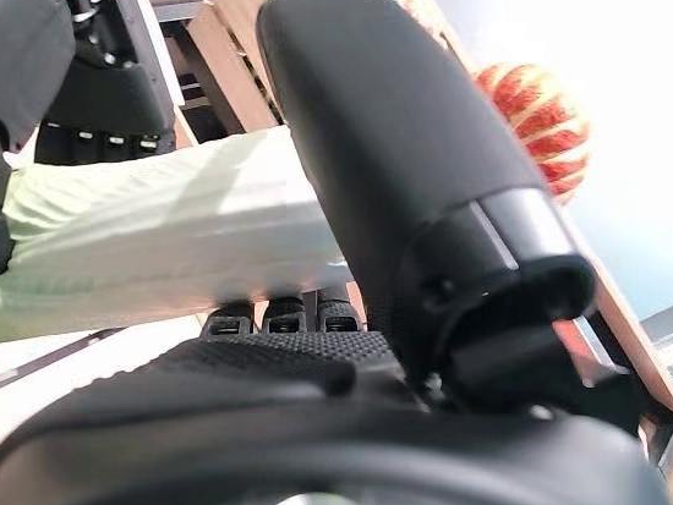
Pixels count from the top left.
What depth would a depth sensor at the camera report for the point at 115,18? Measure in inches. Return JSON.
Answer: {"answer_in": 6.2}
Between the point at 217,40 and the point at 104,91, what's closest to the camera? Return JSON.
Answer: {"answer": "point at 104,91"}
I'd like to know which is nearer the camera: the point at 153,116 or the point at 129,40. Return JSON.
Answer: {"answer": "point at 129,40"}
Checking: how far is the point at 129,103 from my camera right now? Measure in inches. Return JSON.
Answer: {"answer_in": 7.4}
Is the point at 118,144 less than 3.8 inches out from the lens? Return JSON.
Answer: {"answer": false}
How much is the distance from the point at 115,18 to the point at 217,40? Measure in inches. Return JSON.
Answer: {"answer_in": 7.4}
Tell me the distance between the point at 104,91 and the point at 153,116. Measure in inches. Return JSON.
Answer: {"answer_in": 1.0}
